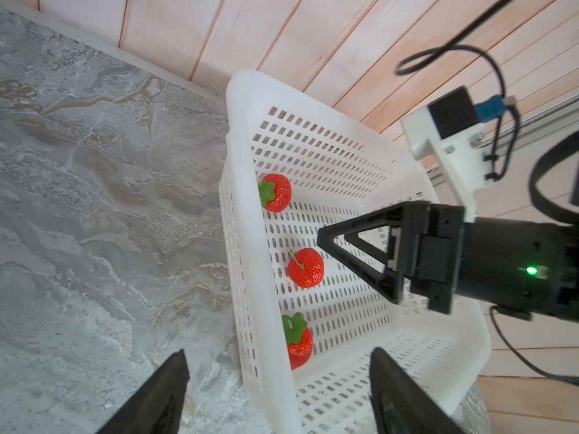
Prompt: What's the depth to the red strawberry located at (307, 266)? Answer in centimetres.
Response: About 24 cm.

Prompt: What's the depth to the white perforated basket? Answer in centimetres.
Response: About 31 cm.

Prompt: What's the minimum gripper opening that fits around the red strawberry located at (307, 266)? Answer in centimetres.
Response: About 4 cm.

